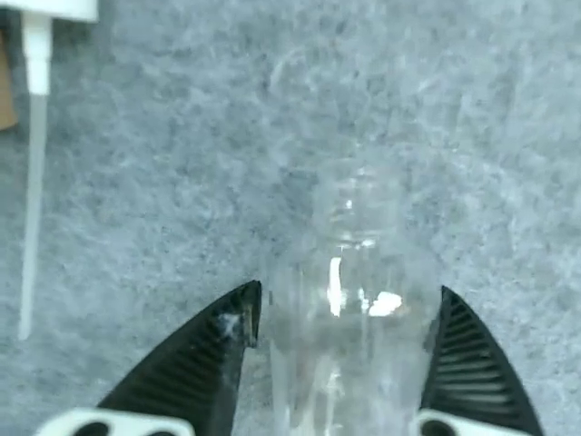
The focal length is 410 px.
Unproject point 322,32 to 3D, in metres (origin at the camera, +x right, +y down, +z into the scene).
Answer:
(0.005, -0.043, 0.095)

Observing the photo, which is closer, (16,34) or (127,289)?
(16,34)

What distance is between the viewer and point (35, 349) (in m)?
0.140

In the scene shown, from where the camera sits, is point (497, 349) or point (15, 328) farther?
point (15, 328)

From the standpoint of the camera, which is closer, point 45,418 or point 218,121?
point 218,121

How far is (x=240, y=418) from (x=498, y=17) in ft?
0.483

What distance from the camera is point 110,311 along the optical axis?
13.1 cm

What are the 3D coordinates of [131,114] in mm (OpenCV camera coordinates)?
(-43, -26, 105)

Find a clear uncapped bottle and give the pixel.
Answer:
(349,273)

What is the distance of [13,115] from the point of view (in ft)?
0.346

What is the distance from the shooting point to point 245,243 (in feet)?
0.390

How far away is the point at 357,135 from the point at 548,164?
5.0 cm

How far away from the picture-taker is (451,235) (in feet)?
0.376

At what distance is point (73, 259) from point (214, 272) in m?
0.042

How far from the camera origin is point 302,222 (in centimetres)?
11.5

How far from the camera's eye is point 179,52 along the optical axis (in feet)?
0.322

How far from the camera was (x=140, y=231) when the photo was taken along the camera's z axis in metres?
0.119

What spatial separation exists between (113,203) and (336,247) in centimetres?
6.4
